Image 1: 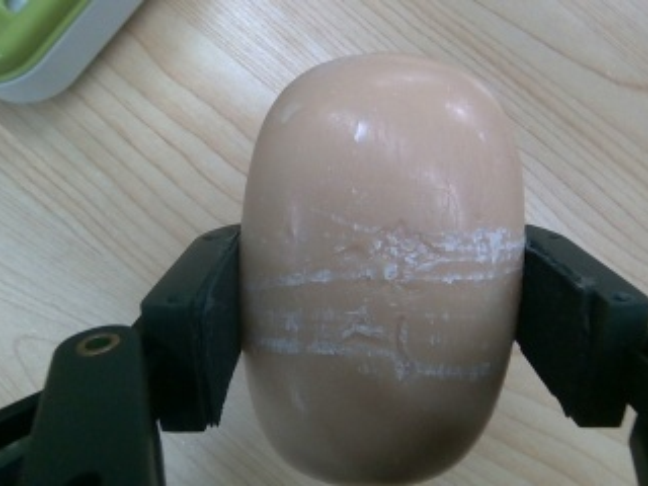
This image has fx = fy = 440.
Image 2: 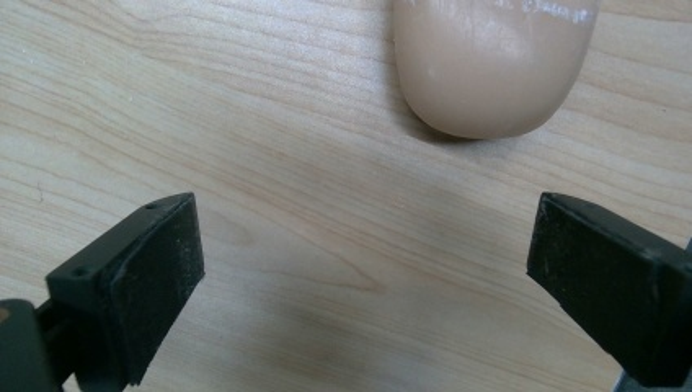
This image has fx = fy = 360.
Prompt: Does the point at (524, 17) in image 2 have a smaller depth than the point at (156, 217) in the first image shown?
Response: Yes.

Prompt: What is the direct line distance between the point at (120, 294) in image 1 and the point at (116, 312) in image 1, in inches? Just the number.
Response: 0.3

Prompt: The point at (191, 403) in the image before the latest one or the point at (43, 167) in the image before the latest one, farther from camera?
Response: point at (43, 167) in the image before the latest one

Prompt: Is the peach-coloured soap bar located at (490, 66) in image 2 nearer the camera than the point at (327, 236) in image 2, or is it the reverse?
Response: peach-coloured soap bar located at (490, 66) in image 2

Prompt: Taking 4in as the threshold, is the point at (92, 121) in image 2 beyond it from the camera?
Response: Yes.

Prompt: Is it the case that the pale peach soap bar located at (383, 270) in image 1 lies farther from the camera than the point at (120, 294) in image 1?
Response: No.

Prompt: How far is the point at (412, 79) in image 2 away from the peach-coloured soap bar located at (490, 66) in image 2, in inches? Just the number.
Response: 0.8

